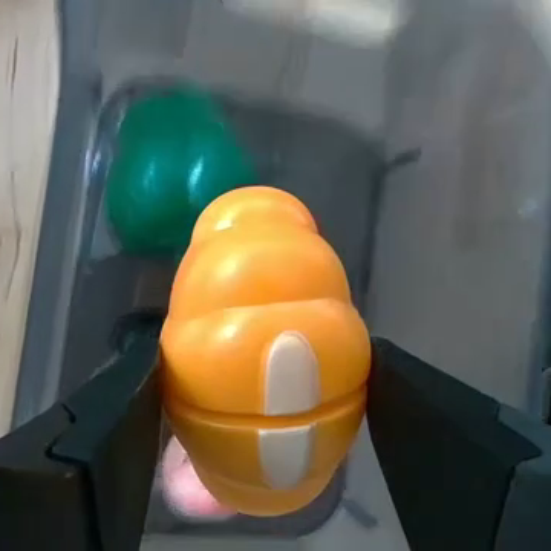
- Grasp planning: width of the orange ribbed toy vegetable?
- 40 mm
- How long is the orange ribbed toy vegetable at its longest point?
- 69 mm
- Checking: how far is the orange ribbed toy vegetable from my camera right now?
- 88 mm
